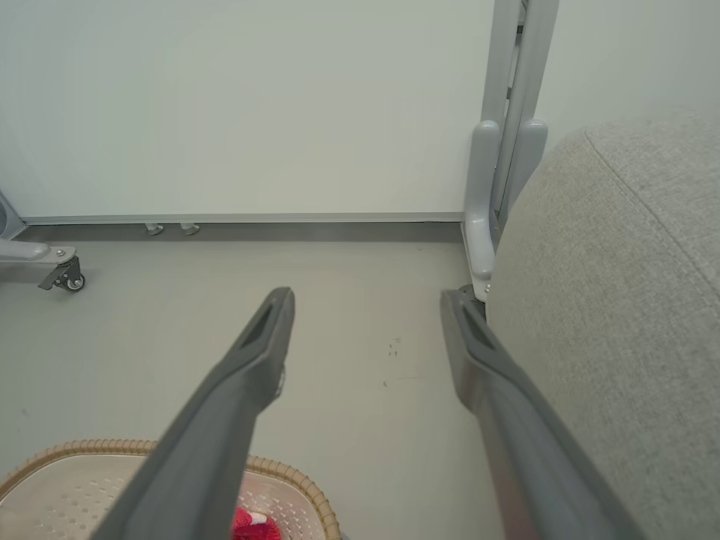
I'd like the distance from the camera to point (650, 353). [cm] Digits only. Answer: 16.4
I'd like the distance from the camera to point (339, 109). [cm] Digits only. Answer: 55.8
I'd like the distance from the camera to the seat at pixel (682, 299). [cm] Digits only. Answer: 16.3
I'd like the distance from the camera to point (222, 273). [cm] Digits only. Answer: 69.5
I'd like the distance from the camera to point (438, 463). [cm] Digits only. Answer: 41.7
